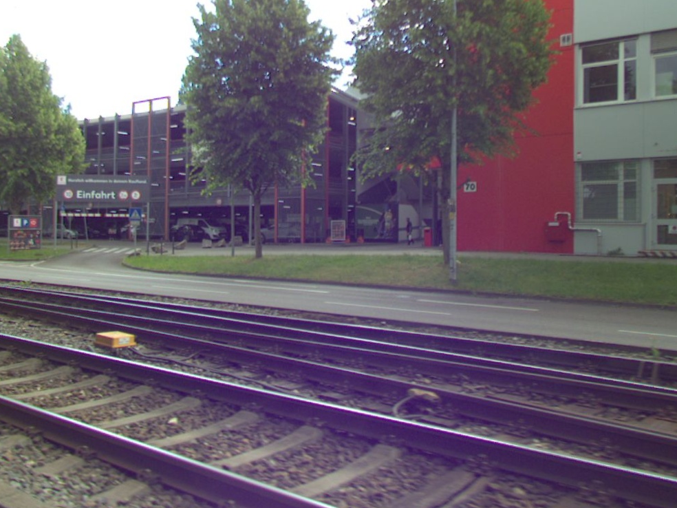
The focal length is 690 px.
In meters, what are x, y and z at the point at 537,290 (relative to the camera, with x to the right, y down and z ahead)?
(5.50, 0.95, 19.61)

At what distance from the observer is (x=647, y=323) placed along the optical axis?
13.3 metres

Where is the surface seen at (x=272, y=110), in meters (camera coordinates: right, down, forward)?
(-2.65, -5.58, 27.03)

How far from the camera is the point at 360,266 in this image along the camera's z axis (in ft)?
82.6

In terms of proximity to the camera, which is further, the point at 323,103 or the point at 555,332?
the point at 323,103

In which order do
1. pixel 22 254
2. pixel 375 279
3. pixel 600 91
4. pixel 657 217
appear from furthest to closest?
pixel 22 254 → pixel 600 91 → pixel 657 217 → pixel 375 279

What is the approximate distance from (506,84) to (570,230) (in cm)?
818

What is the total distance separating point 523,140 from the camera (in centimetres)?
2847

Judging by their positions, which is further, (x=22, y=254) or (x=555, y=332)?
(x=22, y=254)

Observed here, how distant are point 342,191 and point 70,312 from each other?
40890 millimetres

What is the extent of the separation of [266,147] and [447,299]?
10.6m

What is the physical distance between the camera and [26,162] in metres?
39.4

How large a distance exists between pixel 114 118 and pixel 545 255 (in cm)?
4401

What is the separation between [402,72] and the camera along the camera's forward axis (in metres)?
20.9

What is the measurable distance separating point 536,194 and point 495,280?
847cm

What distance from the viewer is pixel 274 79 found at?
85.1ft

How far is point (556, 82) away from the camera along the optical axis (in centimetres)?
2756

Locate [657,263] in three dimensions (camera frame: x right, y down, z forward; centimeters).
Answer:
(943, 25, 2117)

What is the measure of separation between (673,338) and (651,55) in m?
18.7

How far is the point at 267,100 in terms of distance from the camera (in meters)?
26.5

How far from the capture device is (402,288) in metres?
21.6

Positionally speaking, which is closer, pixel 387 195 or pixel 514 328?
pixel 514 328

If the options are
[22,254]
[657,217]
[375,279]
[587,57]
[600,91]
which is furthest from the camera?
[22,254]
